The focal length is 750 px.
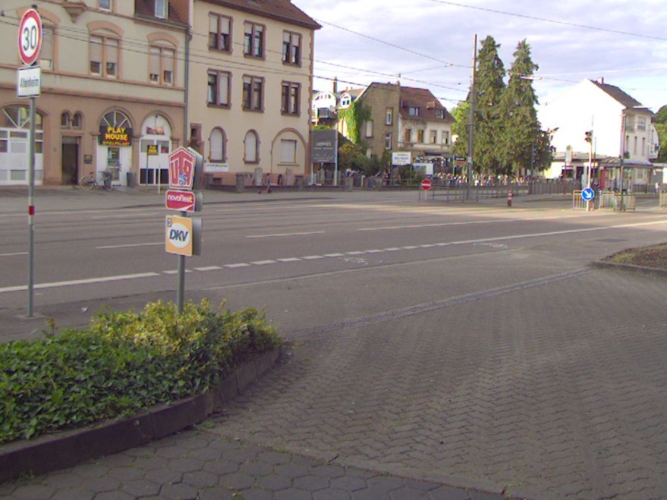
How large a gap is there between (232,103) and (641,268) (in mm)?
37154

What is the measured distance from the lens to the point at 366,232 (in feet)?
63.9

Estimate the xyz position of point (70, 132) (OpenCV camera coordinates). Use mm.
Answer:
(-13775, -5899, 37958)

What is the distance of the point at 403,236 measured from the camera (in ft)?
62.9

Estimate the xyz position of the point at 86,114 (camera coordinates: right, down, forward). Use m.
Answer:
(-13.10, -6.91, 38.33)

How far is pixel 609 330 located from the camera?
816cm

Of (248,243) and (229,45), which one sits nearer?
(248,243)

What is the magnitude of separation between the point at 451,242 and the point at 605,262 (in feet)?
15.1

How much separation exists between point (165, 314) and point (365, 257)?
937 centimetres

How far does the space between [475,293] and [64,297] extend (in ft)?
18.2

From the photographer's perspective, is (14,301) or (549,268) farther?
(549,268)

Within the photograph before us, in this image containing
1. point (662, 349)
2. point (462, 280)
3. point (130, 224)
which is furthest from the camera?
point (130, 224)

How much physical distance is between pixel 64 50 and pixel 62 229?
901 inches

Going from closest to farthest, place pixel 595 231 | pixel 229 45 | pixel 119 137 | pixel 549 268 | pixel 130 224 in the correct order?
pixel 549 268
pixel 130 224
pixel 595 231
pixel 119 137
pixel 229 45

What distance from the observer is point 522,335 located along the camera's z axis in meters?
7.93

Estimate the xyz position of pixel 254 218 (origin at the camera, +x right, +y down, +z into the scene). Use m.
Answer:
(-2.45, -0.94, 22.73)

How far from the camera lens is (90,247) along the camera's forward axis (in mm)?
14281

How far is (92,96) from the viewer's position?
38.5 meters

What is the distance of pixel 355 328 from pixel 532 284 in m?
4.45

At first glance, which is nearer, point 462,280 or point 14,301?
point 14,301

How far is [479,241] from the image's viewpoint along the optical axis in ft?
61.5

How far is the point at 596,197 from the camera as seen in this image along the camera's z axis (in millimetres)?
41752

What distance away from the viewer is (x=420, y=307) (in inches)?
380
